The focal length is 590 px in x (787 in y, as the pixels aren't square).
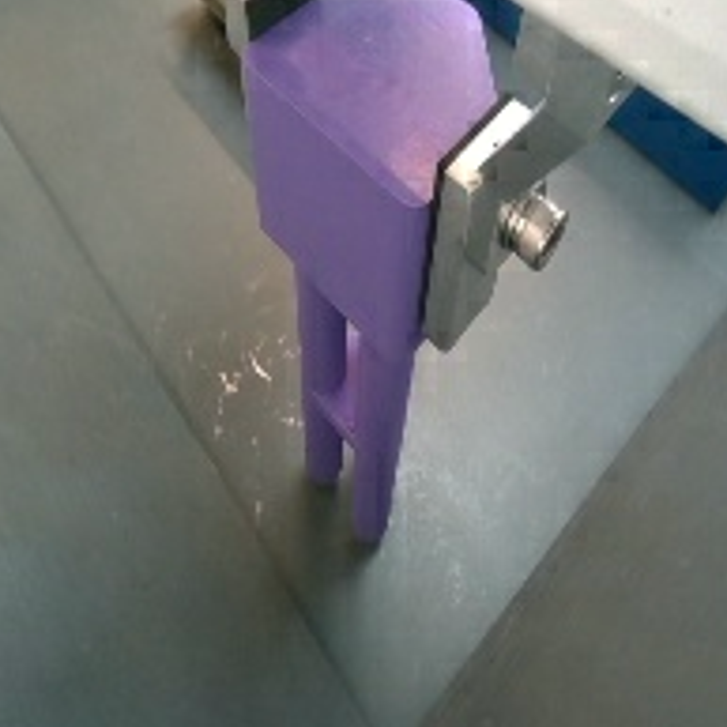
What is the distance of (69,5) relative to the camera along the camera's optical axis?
1.216 feet

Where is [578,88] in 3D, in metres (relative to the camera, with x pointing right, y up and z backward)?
(0.033, 0.032, -0.092)

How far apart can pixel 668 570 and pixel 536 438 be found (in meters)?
0.07

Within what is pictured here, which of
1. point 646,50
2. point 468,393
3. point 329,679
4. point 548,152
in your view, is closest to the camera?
point 646,50

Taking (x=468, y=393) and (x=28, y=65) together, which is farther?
(x=28, y=65)

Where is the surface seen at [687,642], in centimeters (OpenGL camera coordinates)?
(9.8, -6.3, -18.4)

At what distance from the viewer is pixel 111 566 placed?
18.3 cm

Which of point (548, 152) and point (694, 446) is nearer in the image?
point (548, 152)

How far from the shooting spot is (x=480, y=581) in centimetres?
24.4

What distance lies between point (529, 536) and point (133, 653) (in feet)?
0.52

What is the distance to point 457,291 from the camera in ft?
0.40

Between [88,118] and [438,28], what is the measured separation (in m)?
0.27

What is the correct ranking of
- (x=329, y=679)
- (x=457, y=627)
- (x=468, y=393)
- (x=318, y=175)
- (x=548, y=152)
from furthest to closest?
1. (x=468, y=393)
2. (x=457, y=627)
3. (x=329, y=679)
4. (x=318, y=175)
5. (x=548, y=152)

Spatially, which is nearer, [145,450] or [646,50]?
[646,50]

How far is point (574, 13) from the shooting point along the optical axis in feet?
0.25

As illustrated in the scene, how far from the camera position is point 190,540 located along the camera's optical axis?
0.690 ft

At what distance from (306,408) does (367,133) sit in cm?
11.0

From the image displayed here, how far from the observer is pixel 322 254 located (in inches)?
5.59

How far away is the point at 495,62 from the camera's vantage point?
14.46 inches

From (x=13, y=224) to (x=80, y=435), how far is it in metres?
0.10

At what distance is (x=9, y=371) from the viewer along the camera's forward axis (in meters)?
0.20

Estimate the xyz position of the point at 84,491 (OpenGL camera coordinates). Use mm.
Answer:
(-94, -32, -194)

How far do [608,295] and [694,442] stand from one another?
0.08m
